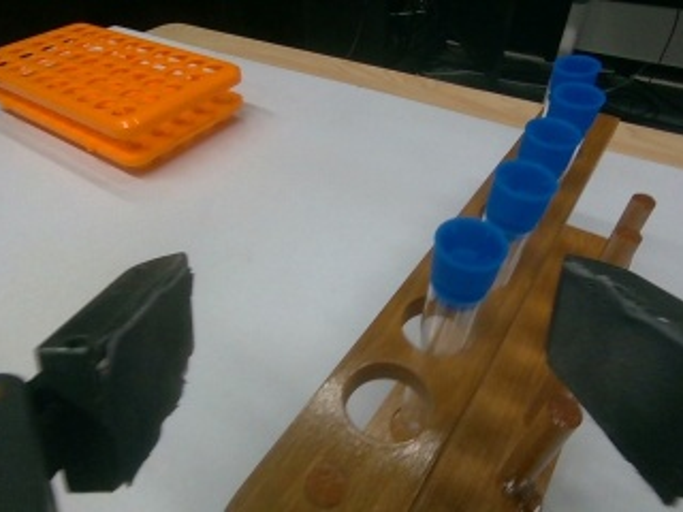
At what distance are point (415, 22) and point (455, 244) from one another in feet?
6.308

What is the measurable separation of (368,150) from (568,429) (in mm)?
280

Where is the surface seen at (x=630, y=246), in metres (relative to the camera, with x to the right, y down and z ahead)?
(0.114, -0.004, 0.186)

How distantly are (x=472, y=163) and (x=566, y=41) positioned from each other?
4.617 ft

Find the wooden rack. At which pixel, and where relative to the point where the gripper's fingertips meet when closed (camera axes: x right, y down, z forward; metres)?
[468, 361], offset (0.031, 0.021, 0.017)

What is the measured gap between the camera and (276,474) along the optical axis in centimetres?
10.9

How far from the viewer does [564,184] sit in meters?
0.188

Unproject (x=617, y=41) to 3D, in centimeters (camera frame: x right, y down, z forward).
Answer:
(83.8, -65.2, 143.3)

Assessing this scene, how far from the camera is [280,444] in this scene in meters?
0.113

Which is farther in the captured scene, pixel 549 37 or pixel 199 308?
pixel 549 37

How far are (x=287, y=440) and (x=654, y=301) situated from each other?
8.4 cm

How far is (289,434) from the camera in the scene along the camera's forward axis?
11.5 centimetres

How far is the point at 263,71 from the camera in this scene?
49.1cm

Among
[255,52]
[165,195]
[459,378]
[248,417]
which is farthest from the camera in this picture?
[255,52]

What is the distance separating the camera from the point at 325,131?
15.62 inches

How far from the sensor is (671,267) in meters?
0.274

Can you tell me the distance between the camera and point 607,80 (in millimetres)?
1827

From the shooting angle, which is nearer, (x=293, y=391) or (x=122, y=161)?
(x=293, y=391)
